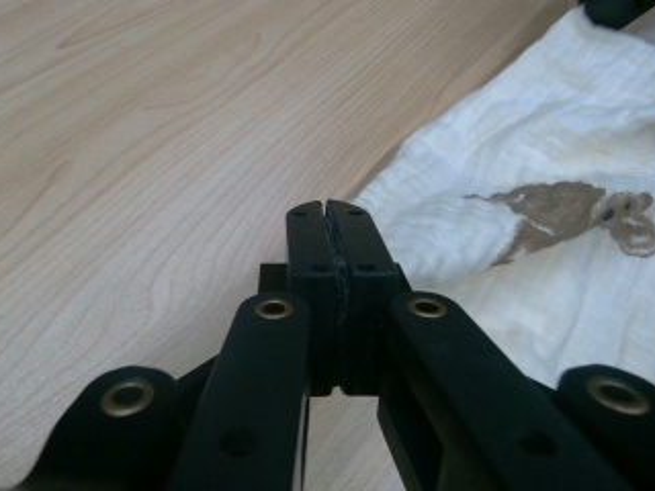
Of the two, the surface at x=252, y=385 and the surface at x=172, y=119, which one is farther back?
[A] the surface at x=252, y=385
[B] the surface at x=172, y=119
[B]
Of the two, the surface at x=152, y=205 and the surface at x=256, y=356, which one is farther back?
[A] the surface at x=152, y=205
[B] the surface at x=256, y=356
[A]
Of the two, the surface at x=520, y=189 and the surface at x=62, y=307, which one is farther back?
[A] the surface at x=62, y=307
[B] the surface at x=520, y=189
[B]
The surface at x=138, y=221 is how far from the camera?
[A] 40 mm
[B] 85 mm
[C] 374 mm
[D] 178 mm
[D]
How far is the surface at x=152, y=205 away from the surface at x=256, y=356?
[A] 138 mm
[B] 227 mm
[A]
If you measured straight from the surface at x=252, y=385 to the surface at x=138, y=221 with a ruler, what would you get?
[A] 41 mm
[B] 140 mm
[C] 93 mm
[D] 61 mm
[B]
From the surface at x=62, y=307, how far is the surface at x=172, y=119?
[A] 146 mm
[B] 66 mm
[C] 98 mm
[D] 216 mm
[C]
